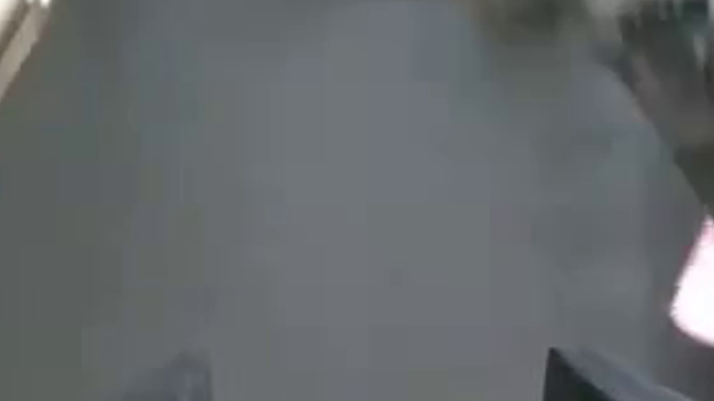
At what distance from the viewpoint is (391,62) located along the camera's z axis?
63.2 cm

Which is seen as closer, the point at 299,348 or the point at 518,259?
the point at 299,348

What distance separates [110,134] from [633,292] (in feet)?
1.16

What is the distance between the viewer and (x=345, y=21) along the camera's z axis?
0.65 metres

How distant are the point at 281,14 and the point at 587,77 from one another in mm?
239

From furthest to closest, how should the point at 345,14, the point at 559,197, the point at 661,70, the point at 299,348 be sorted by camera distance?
the point at 345,14
the point at 559,197
the point at 299,348
the point at 661,70

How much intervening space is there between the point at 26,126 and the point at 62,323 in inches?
6.17

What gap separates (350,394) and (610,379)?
378mm

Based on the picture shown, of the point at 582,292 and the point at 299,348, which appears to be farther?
the point at 582,292

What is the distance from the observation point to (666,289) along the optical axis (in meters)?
0.53

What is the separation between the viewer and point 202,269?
0.50 metres

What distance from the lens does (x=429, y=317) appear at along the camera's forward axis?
49.6 cm

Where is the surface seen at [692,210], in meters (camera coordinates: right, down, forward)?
(0.226, 0.007, 0.573)

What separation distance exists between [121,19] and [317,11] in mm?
150

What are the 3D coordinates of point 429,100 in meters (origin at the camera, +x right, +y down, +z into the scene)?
(0.052, -0.071, 0.611)

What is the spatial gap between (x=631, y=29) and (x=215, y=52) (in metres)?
0.39

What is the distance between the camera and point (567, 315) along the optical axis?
0.51 m

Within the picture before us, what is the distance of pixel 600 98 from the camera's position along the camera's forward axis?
2.077 ft

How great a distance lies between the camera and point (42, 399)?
1.430 ft

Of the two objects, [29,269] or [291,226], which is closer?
[29,269]

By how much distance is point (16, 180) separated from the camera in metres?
0.52

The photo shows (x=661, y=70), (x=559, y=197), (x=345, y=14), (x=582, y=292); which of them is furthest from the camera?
(x=345, y=14)

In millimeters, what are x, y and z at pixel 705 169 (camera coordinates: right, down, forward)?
(118, -10, 289)
